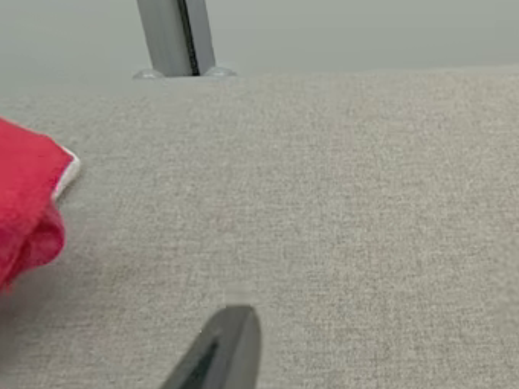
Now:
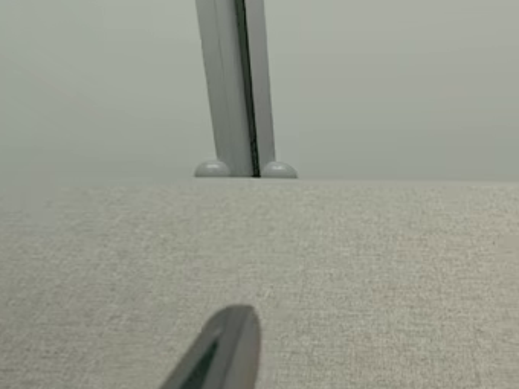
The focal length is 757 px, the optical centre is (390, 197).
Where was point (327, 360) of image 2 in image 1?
[252, 257]
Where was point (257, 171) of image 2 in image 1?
[202, 79]
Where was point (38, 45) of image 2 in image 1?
out of view
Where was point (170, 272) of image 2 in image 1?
[80, 176]
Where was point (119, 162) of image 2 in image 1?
[54, 78]
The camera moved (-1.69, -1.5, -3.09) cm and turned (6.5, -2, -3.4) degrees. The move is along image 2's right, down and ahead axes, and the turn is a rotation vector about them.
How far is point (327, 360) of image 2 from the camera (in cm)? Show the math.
Match in image 1: (252, 257)
Lens distortion: small
With the camera's turn undone = (252, 257) rotated by (-6.5, 2, 3.4) degrees = (271, 336)
Disparity in x = 271 - 327 = -56 px
Pixels from centre = 271 - 390 = -119 px
Depth = (focal length * move right - pixels from centre * move ahead) / disparity = (757 * (-1.69) - (-119) * (-3.09)) / (-56) = (-1279.33 - 367.71) / (-56) = -1647.04 / (-56) = 29.4 cm
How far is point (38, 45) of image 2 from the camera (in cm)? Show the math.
Match in image 1: out of view, so can't triangulate
Depth ~ 75.5 cm
